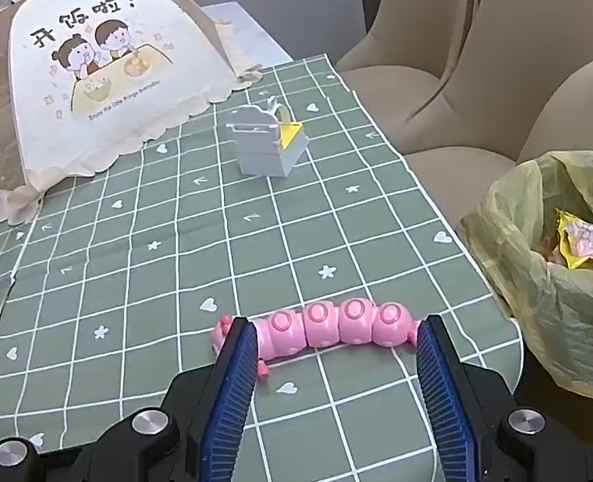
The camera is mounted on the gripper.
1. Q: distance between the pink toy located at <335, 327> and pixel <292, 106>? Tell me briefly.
Approximately 38.2 cm.
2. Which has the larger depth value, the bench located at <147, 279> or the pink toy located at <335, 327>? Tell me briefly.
The bench is the farther one.
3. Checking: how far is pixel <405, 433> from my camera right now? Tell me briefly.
Around 27.0 cm.
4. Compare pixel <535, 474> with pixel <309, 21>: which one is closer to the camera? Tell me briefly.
That would be pixel <535, 474>.
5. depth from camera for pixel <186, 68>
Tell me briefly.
Estimated at 67.3 cm.
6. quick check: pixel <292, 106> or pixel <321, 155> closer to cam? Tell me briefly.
Pixel <321, 155> is nearer.
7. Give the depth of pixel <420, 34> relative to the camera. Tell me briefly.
It's roughly 131.8 cm from the lens.
